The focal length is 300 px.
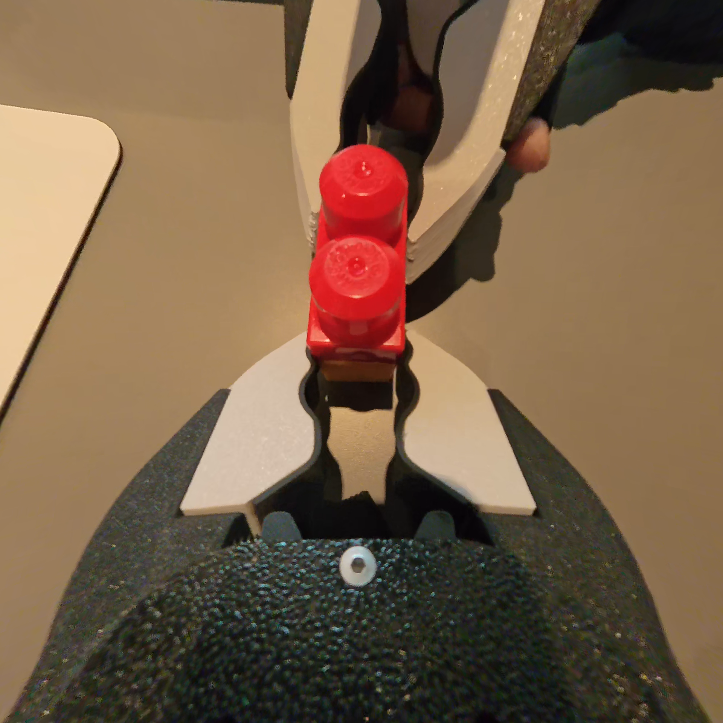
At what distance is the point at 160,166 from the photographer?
0.182 metres

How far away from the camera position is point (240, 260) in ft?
0.548

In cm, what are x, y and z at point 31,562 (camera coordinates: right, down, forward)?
(-13.9, 8.5, 12.8)

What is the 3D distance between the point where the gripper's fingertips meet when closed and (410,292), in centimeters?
4.3

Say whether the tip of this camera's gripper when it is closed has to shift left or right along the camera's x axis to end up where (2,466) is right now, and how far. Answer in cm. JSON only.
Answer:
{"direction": "left", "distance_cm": 16.3}

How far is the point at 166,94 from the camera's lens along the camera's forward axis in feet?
0.647

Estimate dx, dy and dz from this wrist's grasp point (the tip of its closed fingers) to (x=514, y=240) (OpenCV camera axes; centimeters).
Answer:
(8.7, -5.7, 2.9)

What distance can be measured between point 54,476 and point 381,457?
0.487 ft

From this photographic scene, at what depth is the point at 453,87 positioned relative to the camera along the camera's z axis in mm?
98

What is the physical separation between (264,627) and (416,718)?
2.2 cm

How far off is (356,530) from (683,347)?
18.8 cm

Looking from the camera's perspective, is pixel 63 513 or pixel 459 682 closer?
pixel 459 682

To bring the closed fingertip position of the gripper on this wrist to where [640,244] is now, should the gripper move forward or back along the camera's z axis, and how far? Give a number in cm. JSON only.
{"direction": "forward", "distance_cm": 2.9}

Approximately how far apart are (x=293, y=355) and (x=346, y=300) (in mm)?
37

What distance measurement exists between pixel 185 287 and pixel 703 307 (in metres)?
0.277

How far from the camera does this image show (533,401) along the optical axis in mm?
148

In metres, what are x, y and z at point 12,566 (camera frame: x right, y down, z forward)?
(-0.147, 0.086, 0.128)

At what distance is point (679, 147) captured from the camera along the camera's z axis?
19.0 cm

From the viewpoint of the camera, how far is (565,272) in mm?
167

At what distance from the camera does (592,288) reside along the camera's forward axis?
0.165 metres

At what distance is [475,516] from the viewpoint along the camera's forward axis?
61 mm

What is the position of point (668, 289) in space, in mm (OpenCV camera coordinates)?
(167, -39, 165)

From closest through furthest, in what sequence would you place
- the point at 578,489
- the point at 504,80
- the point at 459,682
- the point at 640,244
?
the point at 459,682 → the point at 578,489 → the point at 504,80 → the point at 640,244

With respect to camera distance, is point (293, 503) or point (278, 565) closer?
point (278, 565)

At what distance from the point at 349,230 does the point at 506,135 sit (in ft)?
0.198

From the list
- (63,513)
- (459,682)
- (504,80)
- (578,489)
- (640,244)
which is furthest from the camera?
(640,244)

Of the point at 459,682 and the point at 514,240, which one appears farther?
the point at 514,240
